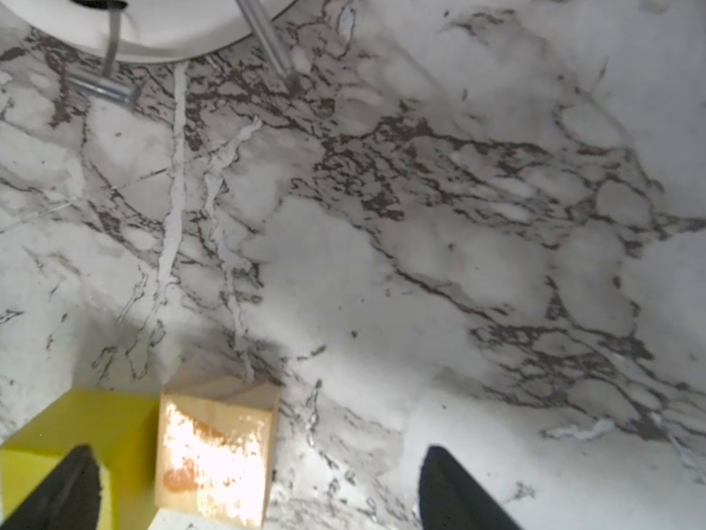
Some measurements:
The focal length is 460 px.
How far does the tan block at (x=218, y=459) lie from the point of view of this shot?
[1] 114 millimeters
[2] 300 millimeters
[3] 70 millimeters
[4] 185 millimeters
[1]

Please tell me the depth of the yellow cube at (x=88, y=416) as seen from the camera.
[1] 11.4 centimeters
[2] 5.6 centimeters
[1]

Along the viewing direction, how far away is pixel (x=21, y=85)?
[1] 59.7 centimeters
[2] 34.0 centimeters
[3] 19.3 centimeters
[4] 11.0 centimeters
[4]

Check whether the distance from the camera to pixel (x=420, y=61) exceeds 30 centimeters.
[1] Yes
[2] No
[2]

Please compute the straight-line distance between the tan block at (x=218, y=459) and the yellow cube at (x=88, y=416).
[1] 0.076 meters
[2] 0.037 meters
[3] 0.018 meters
[2]

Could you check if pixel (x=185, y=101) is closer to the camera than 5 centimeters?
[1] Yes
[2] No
[2]

